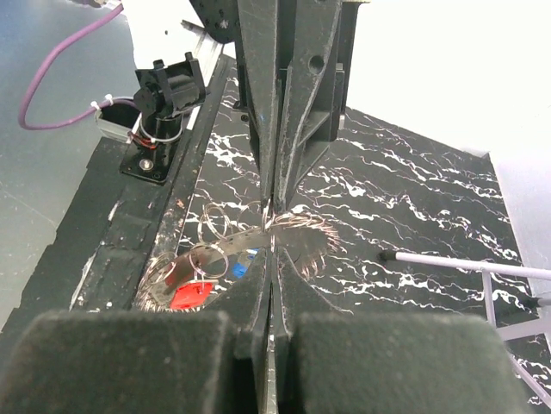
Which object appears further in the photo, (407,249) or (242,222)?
(407,249)

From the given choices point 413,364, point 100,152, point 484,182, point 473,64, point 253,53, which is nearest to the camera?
point 413,364

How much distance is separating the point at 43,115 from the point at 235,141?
11.79 inches

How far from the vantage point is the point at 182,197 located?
1.722ft

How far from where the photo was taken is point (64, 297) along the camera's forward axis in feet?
1.313

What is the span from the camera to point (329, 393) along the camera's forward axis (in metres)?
0.029

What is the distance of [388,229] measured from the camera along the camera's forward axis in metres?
0.633

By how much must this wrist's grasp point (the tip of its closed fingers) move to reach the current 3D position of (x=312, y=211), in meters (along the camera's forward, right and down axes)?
(0.442, 0.065, -0.018)

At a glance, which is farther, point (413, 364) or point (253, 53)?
point (253, 53)

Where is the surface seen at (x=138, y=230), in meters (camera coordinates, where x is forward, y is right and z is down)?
(0.474, -0.194, 0.028)

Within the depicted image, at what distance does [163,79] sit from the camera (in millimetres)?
430

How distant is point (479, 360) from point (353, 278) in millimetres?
544

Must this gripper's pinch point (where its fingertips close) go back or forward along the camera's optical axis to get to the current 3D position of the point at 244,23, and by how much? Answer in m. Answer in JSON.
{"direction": "forward", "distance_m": 0.026}

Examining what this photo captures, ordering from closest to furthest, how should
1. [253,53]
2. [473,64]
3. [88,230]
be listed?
[253,53], [88,230], [473,64]

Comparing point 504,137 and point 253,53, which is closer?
point 253,53

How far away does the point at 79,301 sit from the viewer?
1.330 feet

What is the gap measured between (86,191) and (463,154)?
2.744ft

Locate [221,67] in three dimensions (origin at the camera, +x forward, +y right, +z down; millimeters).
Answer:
(697, -112, -295)

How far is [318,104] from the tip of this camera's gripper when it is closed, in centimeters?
10.5

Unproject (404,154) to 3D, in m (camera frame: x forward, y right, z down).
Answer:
(0.760, 0.289, -0.125)

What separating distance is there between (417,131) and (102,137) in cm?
69.4

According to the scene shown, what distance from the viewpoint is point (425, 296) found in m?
0.587

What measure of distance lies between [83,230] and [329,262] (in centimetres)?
36.4

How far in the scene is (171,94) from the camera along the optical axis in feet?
1.450

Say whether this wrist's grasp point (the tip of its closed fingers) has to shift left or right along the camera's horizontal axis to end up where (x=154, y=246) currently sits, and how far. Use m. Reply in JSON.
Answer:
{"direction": "left", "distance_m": 0.170}

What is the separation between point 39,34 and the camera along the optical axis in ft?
1.902

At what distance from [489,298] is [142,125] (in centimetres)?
60.4
